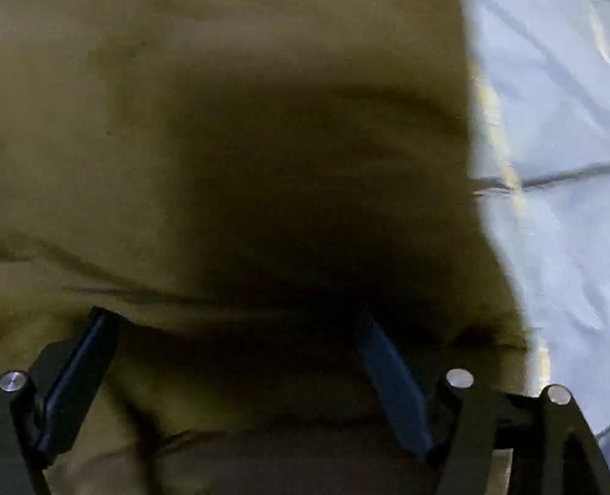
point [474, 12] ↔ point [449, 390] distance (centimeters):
18.9
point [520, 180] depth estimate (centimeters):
16.3
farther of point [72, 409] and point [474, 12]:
point [474, 12]
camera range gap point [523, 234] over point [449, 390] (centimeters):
8.5
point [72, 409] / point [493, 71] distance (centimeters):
21.9
